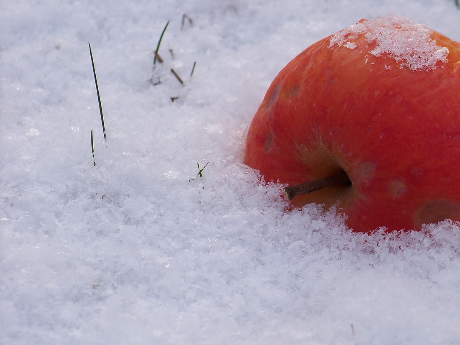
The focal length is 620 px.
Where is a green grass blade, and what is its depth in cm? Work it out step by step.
Position in the image: (98, 92)
Edge pixels: (89, 43), (105, 139)
Size in the image = sqrt((105 - 89)**2 + (139 - 43)**2) = 97 px
Physical size ~ 2.7 cm
Depth = focal length * physical size / size in the image = 620 * 2.7 / 97 = 17.3 cm
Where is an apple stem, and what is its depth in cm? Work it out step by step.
Position in the image: (318, 185)
Edge pixels: (286, 192), (348, 177)
Size in the image = sqrt((348 - 286)**2 + (192 - 177)**2) = 64 px
Physical size ~ 1.7 cm
Depth = focal length * physical size / size in the image = 620 * 1.7 / 64 = 16.5 cm
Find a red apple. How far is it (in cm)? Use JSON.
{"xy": [396, 129], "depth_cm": 14.4}
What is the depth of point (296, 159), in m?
0.162
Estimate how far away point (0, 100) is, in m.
0.187
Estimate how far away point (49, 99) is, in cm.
19.0
